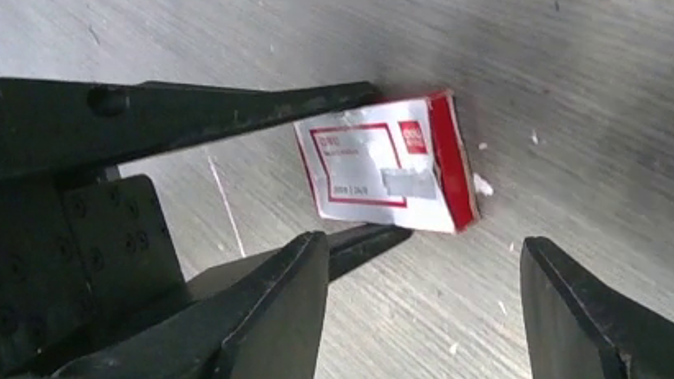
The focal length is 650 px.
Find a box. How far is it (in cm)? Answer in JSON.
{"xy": [387, 161], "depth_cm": 19.5}
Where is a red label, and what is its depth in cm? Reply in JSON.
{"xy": [410, 128], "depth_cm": 18.4}
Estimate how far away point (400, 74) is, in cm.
19.6
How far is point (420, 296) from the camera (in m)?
0.221
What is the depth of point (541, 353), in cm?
12.2
